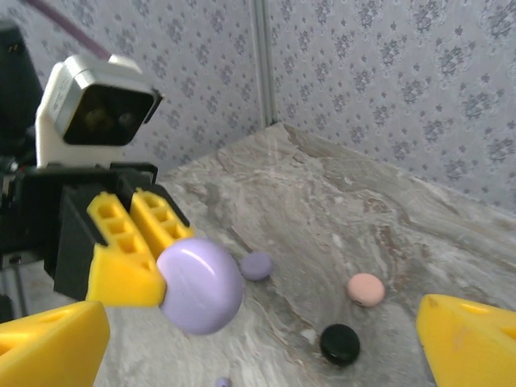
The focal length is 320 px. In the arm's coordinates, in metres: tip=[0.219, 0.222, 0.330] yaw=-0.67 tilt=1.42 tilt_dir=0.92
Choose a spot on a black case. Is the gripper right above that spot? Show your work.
Black case: pixel (339, 343)
Spot straight below the gripper: below the image
Gap right in the image ≈ 0.070 m
Gap up in the image ≈ 0.151 m
Image right, in the arm's axes = (cos(yaw), sin(yaw)) = (cos(-0.67), sin(-0.67)) = (0.784, -0.621)
Image up, in the arm's axes = (-sin(yaw), cos(yaw)) = (0.621, 0.784)
Move = gap right * image right + gap up * image up = 0.070 * (0.784, -0.621) + 0.151 * (0.621, 0.784) = (0.149, 0.075) m
New position = tip + move = (0.219, 0.222) + (0.149, 0.075) = (0.368, 0.297) m
Length of the move = sqrt(0.149^2 + 0.075^2) = 0.167 m
Lined up (within 0.02 m)? 0.167 >= 0.02, so no
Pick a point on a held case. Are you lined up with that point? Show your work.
Held case: pixel (200, 285)
Spot straight below the gripper: below the image
Gap right in the image ≈ -0.031 m
Gap up in the image ≈ 0.038 m
Image right, in the arm's axes = (cos(yaw), sin(yaw)) = (cos(-0.67), sin(-0.67)) = (0.784, -0.621)
Image up, in the arm's axes = (-sin(yaw), cos(yaw)) = (0.621, 0.784)
Move = gap right * image right + gap up * image up = -0.031 * (0.784, -0.621) + 0.038 * (0.621, 0.784) = (-0.001, 0.049) m
New position = tip + move = (0.219, 0.222) + (-0.001, 0.049) = (0.218, 0.271) m
Length of the move = sqrt((-0.001)^2 + 0.049^2) = 0.049 m
Lined up (within 0.02 m)? 0.049 >= 0.02, so no
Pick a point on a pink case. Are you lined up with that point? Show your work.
Pink case: pixel (366, 288)
Spot straight below the gripper: below the image
Gap right in the image ≈ 0.122 m
Gap up in the image ≈ 0.228 m
Image right, in the arm's axes = (cos(yaw), sin(yaw)) = (cos(-0.67), sin(-0.67)) = (0.784, -0.621)
Image up, in the arm's axes = (-sin(yaw), cos(yaw)) = (0.621, 0.784)
Move = gap right * image right + gap up * image up = 0.122 * (0.784, -0.621) + 0.228 * (0.621, 0.784) = (0.237, 0.103) m
New position = tip + move = (0.219, 0.222) + (0.237, 0.103) = (0.456, 0.325) m
Length of the move = sqrt(0.237^2 + 0.103^2) = 0.258 m
Lined up (within 0.02 m)? 0.258 >= 0.02, so no
